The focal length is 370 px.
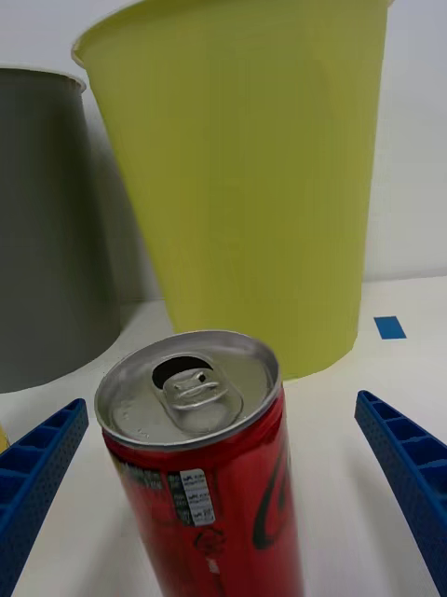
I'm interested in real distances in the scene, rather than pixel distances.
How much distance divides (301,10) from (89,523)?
0.870 ft

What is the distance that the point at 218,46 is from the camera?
168 millimetres

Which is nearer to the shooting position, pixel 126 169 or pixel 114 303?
pixel 126 169

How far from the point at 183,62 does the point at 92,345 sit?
0.245 meters

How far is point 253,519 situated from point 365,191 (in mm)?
212

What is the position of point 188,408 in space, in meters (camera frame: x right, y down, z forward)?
(-0.009, 0.028, 0.094)

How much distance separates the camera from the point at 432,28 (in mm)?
307

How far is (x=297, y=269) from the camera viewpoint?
22.8cm

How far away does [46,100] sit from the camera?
25.5cm

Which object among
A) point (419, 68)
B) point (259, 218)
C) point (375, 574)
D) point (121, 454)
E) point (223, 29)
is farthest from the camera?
point (419, 68)

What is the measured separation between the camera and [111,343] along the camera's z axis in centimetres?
35.6

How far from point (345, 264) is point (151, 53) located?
0.167 metres

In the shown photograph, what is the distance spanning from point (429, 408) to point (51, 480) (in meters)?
0.208

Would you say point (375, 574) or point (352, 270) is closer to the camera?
point (375, 574)

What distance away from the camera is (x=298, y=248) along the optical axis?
0.728ft

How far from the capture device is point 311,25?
169mm

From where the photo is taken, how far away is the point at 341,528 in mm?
162

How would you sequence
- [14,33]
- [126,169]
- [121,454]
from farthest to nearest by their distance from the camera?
[14,33], [126,169], [121,454]

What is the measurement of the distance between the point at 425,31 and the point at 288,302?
273 mm

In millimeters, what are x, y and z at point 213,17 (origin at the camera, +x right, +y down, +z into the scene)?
(-4, -127, 162)

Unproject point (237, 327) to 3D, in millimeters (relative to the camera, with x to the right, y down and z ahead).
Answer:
(11, 19, 249)

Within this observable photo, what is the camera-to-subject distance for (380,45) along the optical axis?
20.5cm

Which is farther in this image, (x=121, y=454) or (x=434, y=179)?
(x=434, y=179)
